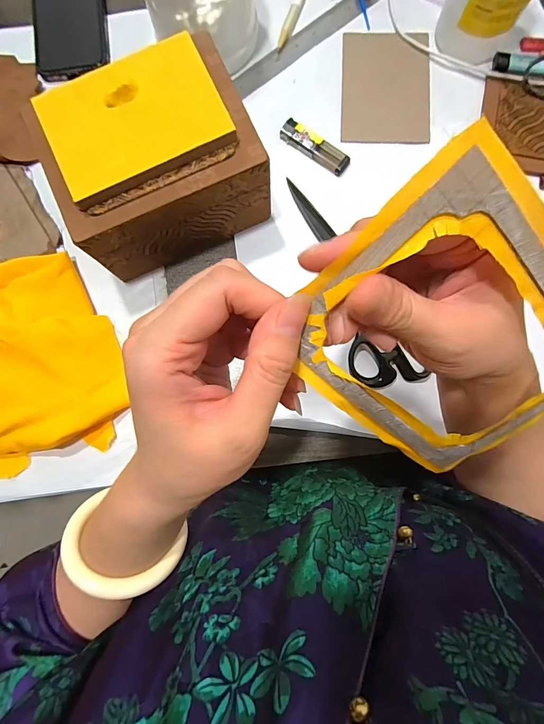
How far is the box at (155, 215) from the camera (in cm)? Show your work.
Edges: (58, 208), (253, 124)
True size ≈ 20.1 cm
Size in pixels = √((253 - 58)² + (208 - 124)²) = 212 px
Focal length ≈ 360 px
Depth = focal length × true size / size in pixels = 360 × 20.1 / 212 = 34.1 cm
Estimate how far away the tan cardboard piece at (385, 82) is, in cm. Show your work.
Edges: (385, 32), (385, 143)
True size ≈ 12.5 cm
Size in pixels = 143 - 32 = 111 px
Depth = focal length × true size / size in pixels = 360 × 12.5 / 111 = 40.5 cm
